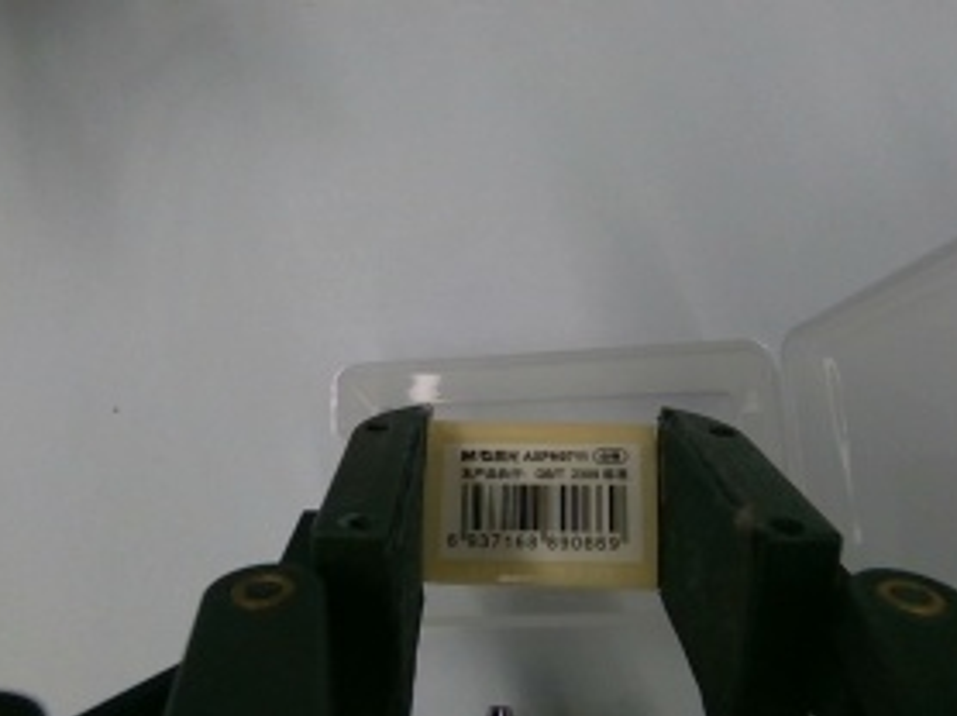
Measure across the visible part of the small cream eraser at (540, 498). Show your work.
Real span ≈ 1.8 cm
Edges: (538, 582), (542, 424)
Span in pixels = √((542 - 538)² + (582 - 424)²) = 158 px
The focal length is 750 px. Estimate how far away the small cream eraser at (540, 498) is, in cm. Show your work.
Distance from the camera = focal length × real span / span in pixels = 750 × 1.8 / 158 = 8.5 cm
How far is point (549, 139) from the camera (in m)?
0.159
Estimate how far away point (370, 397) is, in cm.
14.9
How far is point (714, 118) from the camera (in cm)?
15.4
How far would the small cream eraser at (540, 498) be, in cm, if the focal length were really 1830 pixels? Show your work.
Distance from the camera = focal length × real span / span in pixels = 1830 × 1.8 / 158 = 20.8 cm
